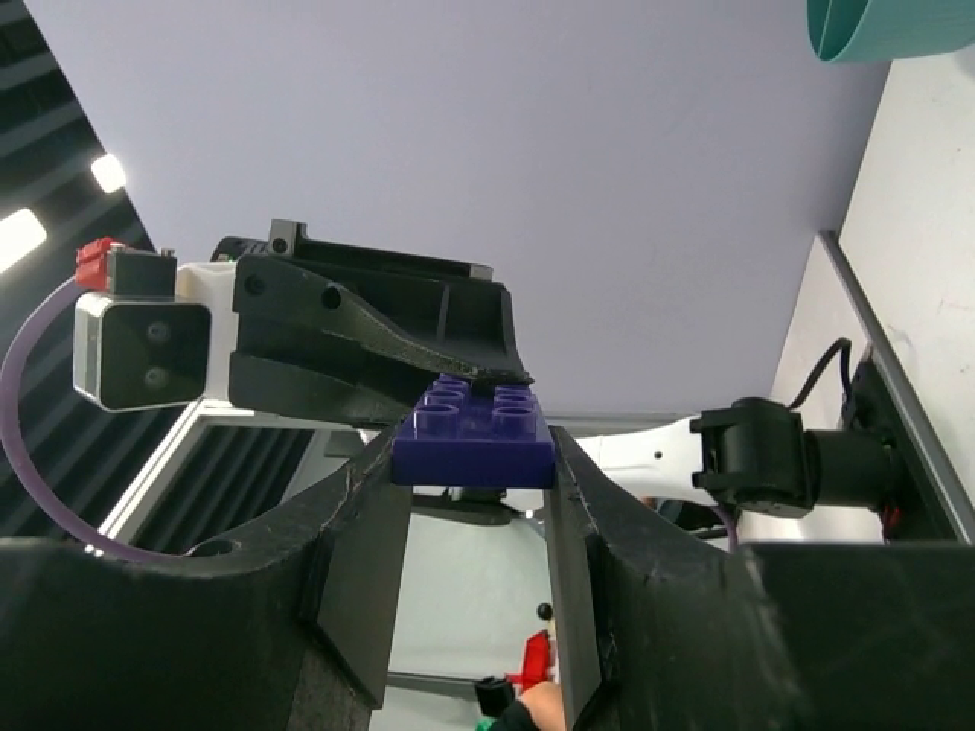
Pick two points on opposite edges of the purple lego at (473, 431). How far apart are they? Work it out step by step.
True span ≈ 3.1 cm
Opposite edges: (400, 429), (549, 435)
Span in pixels = √((549 − 400)² + (435 − 429)²) = 149 px
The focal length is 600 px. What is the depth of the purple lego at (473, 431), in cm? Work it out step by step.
Depth = focal length × true span ÷ span in pixels = 600 × 3.1 ÷ 149 = 12.5 cm
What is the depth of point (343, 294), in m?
0.199
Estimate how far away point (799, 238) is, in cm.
67.5
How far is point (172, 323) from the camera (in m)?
0.231
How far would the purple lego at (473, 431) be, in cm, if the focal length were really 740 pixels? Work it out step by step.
Depth = focal length × true span ÷ span in pixels = 740 × 3.1 ÷ 149 = 15.4 cm
